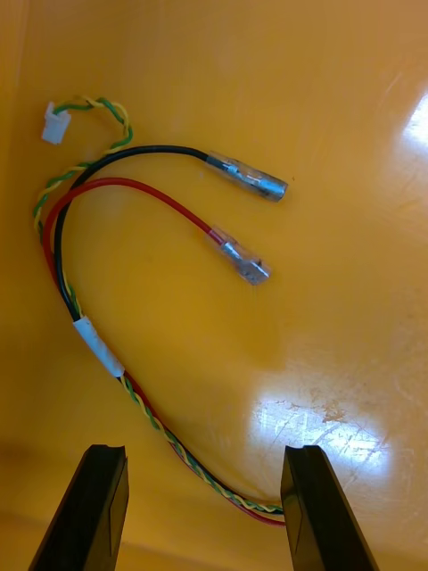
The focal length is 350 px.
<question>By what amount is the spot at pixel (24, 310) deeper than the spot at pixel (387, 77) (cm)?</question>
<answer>~2.7cm</answer>
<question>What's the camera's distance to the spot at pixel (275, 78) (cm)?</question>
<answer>~8.8cm</answer>
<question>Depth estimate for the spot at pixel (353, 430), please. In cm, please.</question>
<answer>~12.9cm</answer>
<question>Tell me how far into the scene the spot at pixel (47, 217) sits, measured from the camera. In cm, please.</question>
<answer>~10.0cm</answer>
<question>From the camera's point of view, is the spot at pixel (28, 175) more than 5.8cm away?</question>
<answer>Yes</answer>
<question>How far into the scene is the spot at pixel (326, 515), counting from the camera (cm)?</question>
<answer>~7.7cm</answer>
